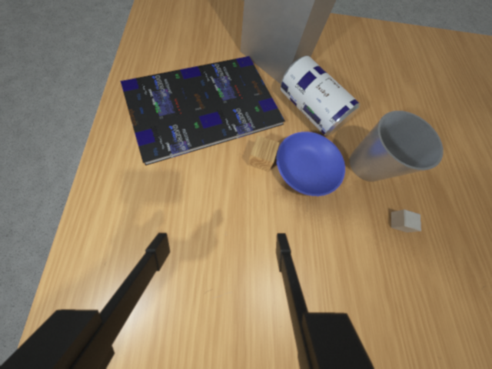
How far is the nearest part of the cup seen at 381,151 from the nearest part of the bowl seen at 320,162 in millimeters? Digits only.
23
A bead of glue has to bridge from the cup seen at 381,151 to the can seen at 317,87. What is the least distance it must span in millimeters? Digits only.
35
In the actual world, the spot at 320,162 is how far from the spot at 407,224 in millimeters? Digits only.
146
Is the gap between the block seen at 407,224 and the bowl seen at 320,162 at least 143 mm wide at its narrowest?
No.
